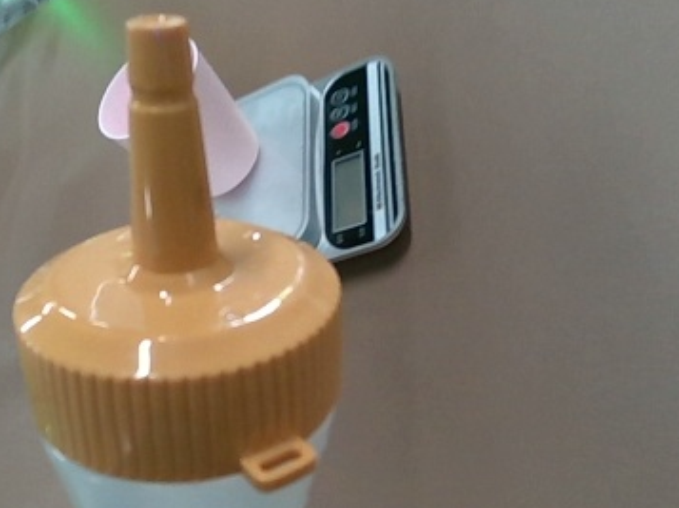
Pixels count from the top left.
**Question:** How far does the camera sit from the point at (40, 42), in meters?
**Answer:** 0.837m

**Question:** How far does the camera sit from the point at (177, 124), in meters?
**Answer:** 0.097m

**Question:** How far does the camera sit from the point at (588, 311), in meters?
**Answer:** 0.368m

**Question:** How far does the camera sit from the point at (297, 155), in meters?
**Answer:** 0.473m

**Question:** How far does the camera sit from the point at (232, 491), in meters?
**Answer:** 0.099m

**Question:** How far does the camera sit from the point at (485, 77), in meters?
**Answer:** 0.472m

